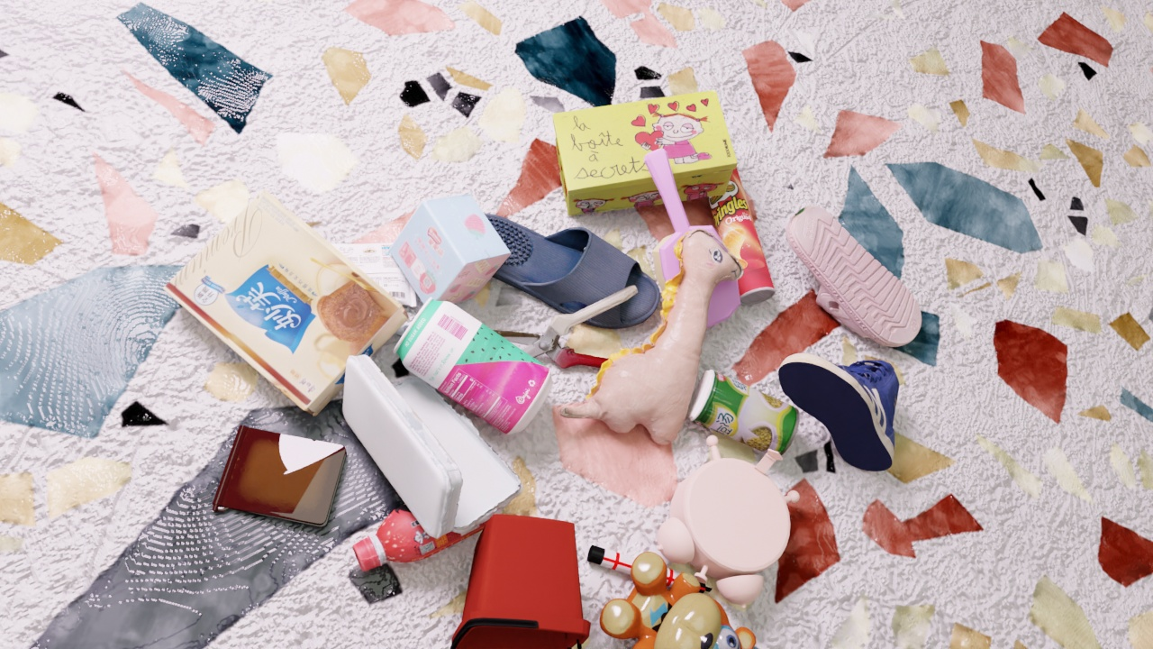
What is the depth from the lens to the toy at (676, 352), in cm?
97.7
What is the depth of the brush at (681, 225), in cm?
103.7
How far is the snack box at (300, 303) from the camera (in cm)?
90.4
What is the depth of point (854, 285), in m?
1.089
